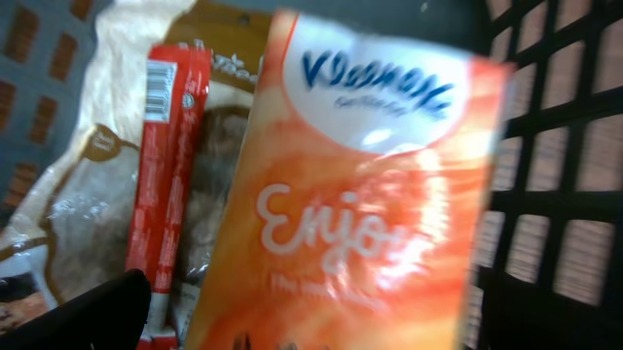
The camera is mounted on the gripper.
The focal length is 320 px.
depth of the spot at (531, 121): 13.8 centimetres
closest to lens, the spot at (176, 37) or the spot at (407, 152): the spot at (407, 152)
the spot at (176, 37) / the spot at (407, 152) distance: 17.4 centimetres
depth of the spot at (374, 287): 6.4 centimetres
depth reading for the spot at (182, 288): 16.3 centimetres
depth to the spot at (175, 133): 16.7 centimetres
range to the spot at (286, 116): 7.1 centimetres
dist the spot at (286, 116) to the spot at (531, 121): 12.3 centimetres
